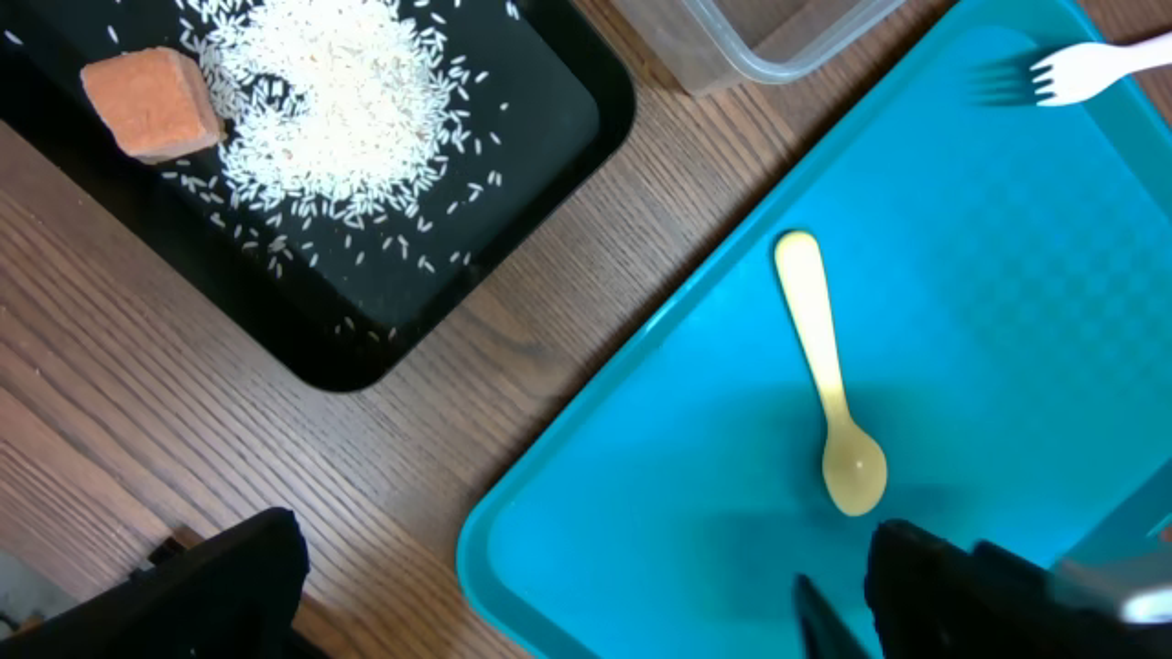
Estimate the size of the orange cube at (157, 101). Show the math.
Actual size ≈ 4.0 cm
Endpoints: (107, 123), (204, 82)
Apparent size = √((204 − 107)² + (123 − 82)²) = 105 px
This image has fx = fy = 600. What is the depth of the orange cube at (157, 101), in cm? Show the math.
Depth = focal length × actual size ÷ apparent size = 600 × 4.0 ÷ 105 = 22.9 cm
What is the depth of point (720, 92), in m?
0.281
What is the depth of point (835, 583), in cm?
33.9
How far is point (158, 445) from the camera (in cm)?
28.7
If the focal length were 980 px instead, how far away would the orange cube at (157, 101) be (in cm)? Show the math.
Depth = focal length × actual size ÷ apparent size = 980 × 4.0 ÷ 105 = 37.3 cm
